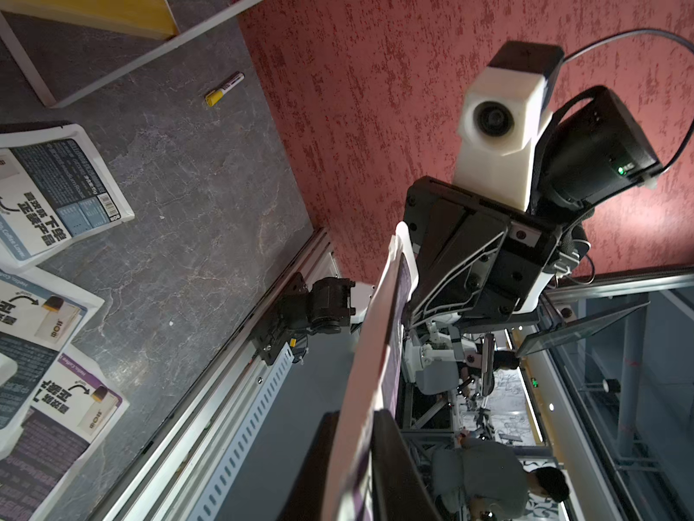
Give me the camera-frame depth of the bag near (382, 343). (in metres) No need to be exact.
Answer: 0.10
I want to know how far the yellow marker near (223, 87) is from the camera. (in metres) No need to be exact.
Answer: 0.52
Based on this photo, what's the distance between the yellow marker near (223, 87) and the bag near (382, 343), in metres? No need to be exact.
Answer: 0.57
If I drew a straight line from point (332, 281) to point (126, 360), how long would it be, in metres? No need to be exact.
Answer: 0.29
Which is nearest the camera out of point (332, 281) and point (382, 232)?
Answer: point (332, 281)
